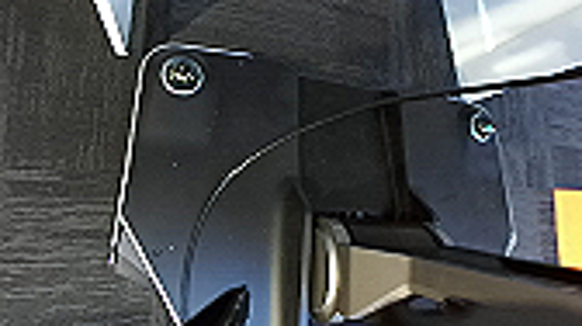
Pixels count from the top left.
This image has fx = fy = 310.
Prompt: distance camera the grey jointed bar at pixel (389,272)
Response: Estimated at 0.281 metres.

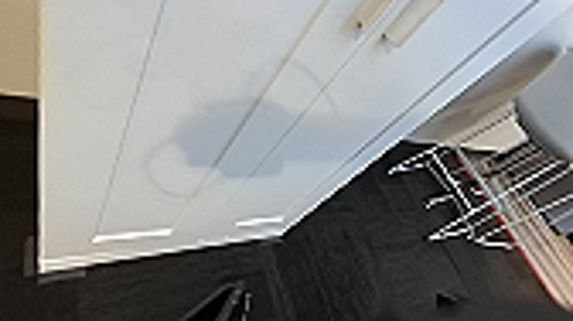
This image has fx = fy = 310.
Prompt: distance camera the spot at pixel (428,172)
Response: Estimated at 2.373 metres.

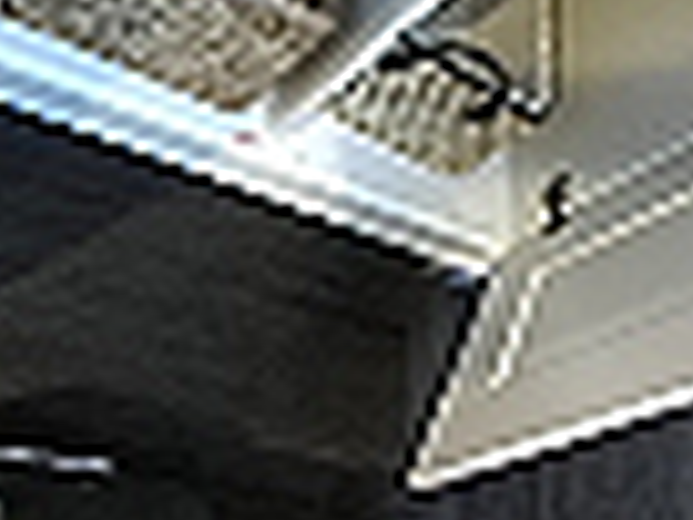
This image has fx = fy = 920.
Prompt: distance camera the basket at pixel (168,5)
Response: Estimated at 0.920 metres.

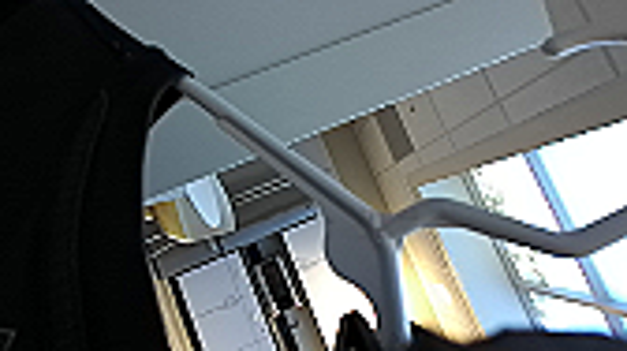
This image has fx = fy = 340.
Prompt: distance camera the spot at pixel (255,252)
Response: Estimated at 3.638 metres.

